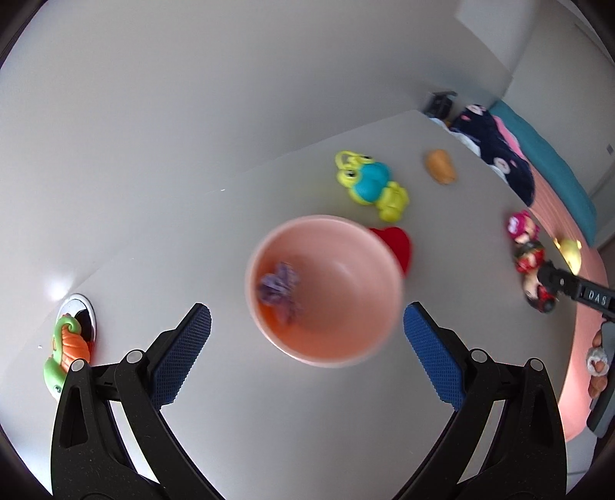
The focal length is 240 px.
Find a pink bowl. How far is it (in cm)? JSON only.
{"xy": [345, 277], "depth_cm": 16.4}
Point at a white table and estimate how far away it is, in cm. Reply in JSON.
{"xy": [269, 415], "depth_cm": 12.6}
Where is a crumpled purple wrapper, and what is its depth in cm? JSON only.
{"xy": [281, 287], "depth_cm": 14.1}
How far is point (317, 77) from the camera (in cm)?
18.5
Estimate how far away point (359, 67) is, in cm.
20.6
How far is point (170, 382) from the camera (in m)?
0.063
